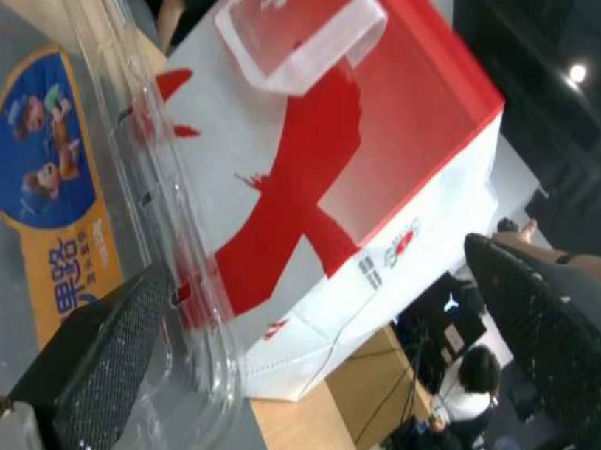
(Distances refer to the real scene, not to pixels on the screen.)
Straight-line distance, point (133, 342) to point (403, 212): 0.22m.
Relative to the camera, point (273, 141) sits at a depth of 0.31m.
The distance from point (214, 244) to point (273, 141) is 0.09m.
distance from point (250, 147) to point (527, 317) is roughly 0.26m
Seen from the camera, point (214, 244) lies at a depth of 0.32m.
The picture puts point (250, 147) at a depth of 0.32m.
